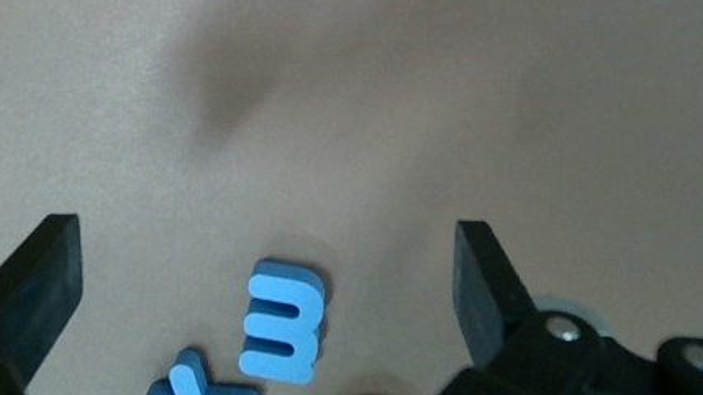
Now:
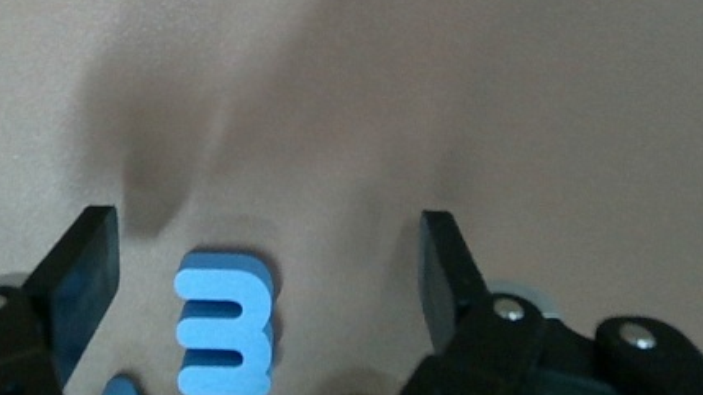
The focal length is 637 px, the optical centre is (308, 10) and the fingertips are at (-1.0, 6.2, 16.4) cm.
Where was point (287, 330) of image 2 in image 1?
[331, 331]
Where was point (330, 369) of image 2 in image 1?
[362, 368]
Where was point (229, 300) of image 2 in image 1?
[289, 304]
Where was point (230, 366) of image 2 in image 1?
[283, 355]
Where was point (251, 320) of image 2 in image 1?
[305, 322]
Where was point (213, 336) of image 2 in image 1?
[273, 330]
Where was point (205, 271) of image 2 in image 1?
[273, 278]
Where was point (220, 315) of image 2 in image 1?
[280, 314]
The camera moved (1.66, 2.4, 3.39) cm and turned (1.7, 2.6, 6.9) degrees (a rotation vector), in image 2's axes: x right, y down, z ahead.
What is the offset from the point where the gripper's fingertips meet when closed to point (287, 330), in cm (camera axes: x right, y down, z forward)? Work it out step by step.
Match in image 1: (331, 331)
Lens distortion: small
Corrected for the turn = (331, 331) rotated by (-1.7, -2.6, -6.9) degrees = (342, 351)
Shift in x = 342 - 287 = 55 px
Pixels from centre = 342 - 308 = 34 px
Depth = (focal length * move right - pixels from centre * move ahead) / shift = (637 * 1.66 - 34 * 3.39) / 55 = (1057.42 - 115.26) / 55 = 942.16 / 55 = 17.1 cm
Right of the camera = (x - centre x) * depth / focal length = (287 - 308) * 17.1 / 637 = -0.6 cm
Down from the camera = (y - centre y) * depth / focal length = (330 - 10) * 17.1 / 637 = 8.6 cm
Offset = (right, down, depth) - fingertips = (-0.6, 8.6, 17.1) - (-1.0, 6.2, 16.4) = (0.4, 2.4, 0.7) cm
Would closing now pinch that exact spot? no
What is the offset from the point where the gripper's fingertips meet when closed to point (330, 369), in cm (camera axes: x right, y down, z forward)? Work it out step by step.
Match in image 1: (362, 368)
Lens distortion: small
Corrected for the turn = (362, 368) rotated by (-1.7, -2.6, -6.9) degrees = (378, 384)
Shift in x = 378 - 330 = 48 px
Pixels from centre = 378 - 308 = 70 px
Depth = (focal length * move right - pixels from centre * move ahead) / shift = (637 * 1.66 - 70 * 3.39) / 48 = (1057.42 - 237.3) / 48 = 820.12 / 48 = 17.1 cm
Right of the camera = (x - centre x) * depth / focal length = (330 - 308) * 17.1 / 637 = 0.6 cm
Down from the camera = (y - centre y) * depth / focal length = (369 - 10) * 17.1 / 637 = 9.6 cm
Offset = (right, down, depth) - fingertips = (0.6, 9.6, 17.1) - (-1.0, 6.2, 16.4) = (1.6, 3.4, 0.7) cm
Would closing now pinch that exact spot? no
